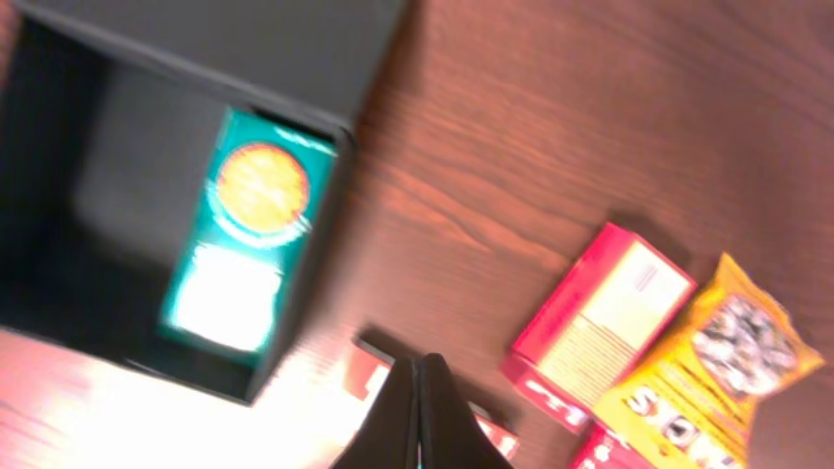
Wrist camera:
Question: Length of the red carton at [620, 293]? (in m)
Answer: The longest side of the red carton at [620, 293] is approximately 0.138 m.

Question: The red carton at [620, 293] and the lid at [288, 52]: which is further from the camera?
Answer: Of the red carton at [620, 293] and the lid at [288, 52], the more remote from the camera is the red carton.

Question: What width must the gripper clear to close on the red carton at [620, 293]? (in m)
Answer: The true width of the red carton at [620, 293] is 0.074 m.

